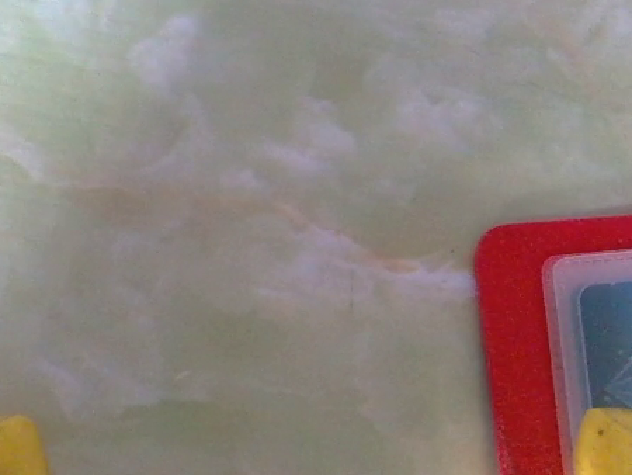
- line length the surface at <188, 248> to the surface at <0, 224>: 32 millimeters
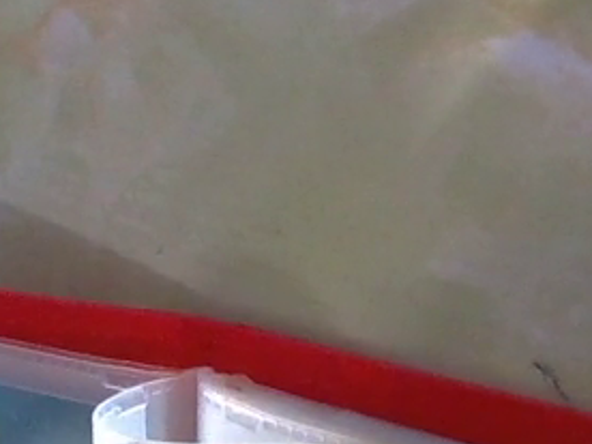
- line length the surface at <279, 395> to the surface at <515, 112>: 42 millimeters
